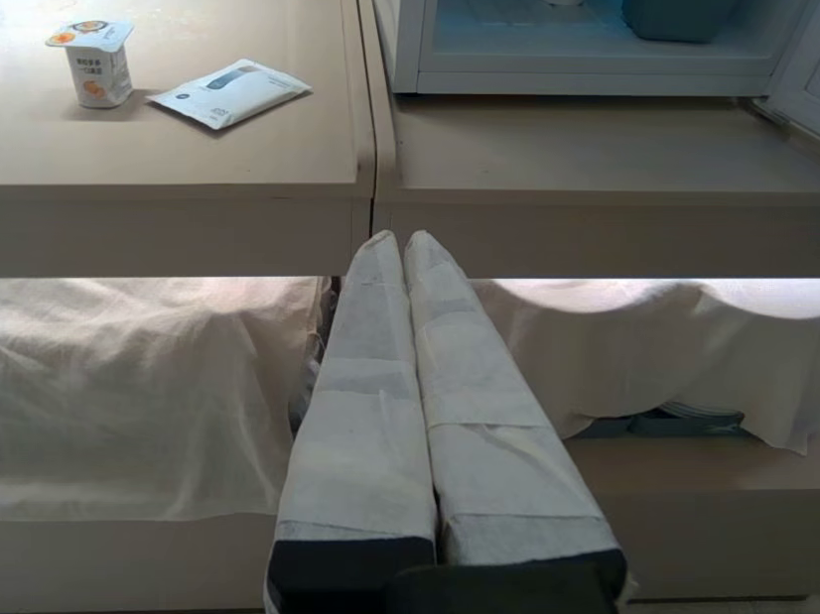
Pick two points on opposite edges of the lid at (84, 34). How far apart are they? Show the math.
Physical span ≈ 6.3 cm
Endpoints: (55, 32), (126, 37)
Span in the image = √((126 − 55)² + (37 − 32)²) = 71 px
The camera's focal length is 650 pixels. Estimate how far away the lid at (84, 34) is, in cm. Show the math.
Distance = focal length × physical span ÷ span in the image = 650 × 6.3 ÷ 71 = 57.7 cm
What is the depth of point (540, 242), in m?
0.545
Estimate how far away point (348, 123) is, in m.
0.573
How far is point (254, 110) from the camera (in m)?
0.576
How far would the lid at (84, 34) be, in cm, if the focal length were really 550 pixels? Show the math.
Distance = focal length × physical span ÷ span in the image = 550 × 6.3 ÷ 71 = 48.8 cm
